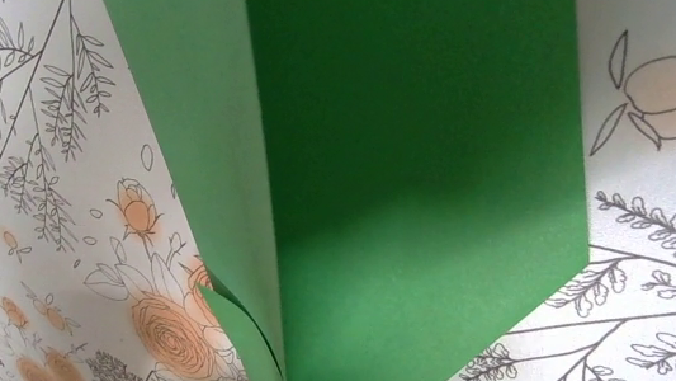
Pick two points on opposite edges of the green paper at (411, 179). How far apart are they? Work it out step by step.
Physical span ≈ 6.2 cm
Edges: (271, 188), (583, 170)
Apparent span = √((583 - 271)² + (188 - 170)²) = 313 px
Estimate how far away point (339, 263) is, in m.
0.117
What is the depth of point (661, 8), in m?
0.071
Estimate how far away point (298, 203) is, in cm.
11.3
